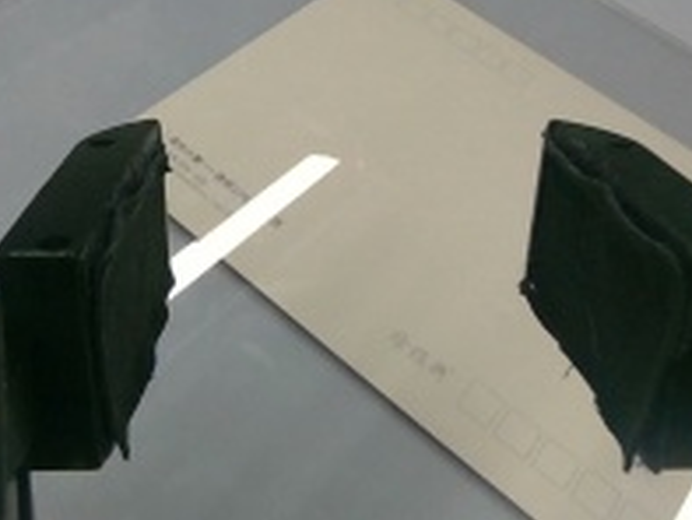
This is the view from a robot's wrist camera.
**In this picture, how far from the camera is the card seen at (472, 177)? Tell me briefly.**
I'd say 221mm.

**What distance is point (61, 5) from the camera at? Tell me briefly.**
Looks like 229mm.

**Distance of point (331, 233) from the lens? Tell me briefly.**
Close to 200mm.

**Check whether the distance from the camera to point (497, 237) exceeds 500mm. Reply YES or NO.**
NO

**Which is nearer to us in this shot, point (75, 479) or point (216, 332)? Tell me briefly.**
Point (75, 479) is closest.

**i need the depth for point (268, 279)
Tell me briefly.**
That's 188mm.

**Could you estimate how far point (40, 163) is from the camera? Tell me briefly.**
Depth: 195mm.

